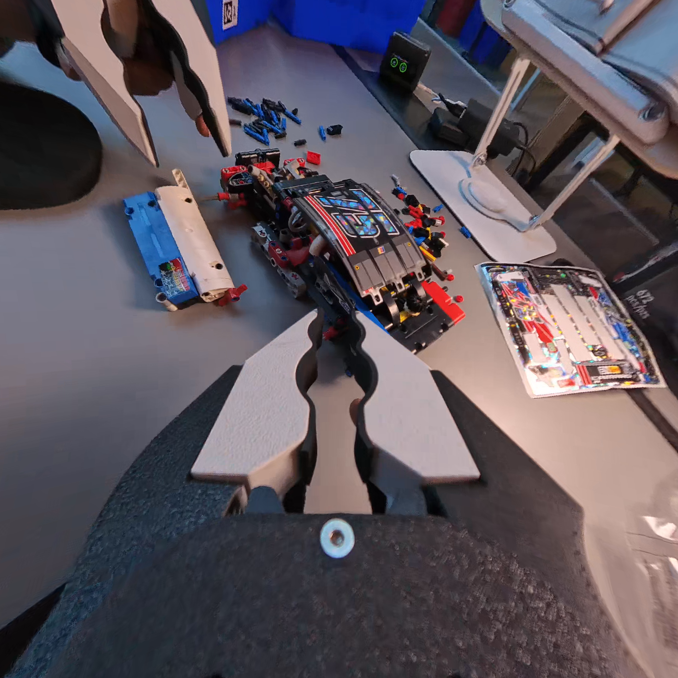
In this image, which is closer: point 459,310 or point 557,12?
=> Point 459,310 is in front.
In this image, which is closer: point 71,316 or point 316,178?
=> Point 71,316 is in front.
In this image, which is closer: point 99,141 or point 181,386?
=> Point 181,386 is in front.
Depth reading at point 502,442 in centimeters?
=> It's 7.1 cm away.
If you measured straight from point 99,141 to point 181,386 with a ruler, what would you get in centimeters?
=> Looks like 23.4 cm.
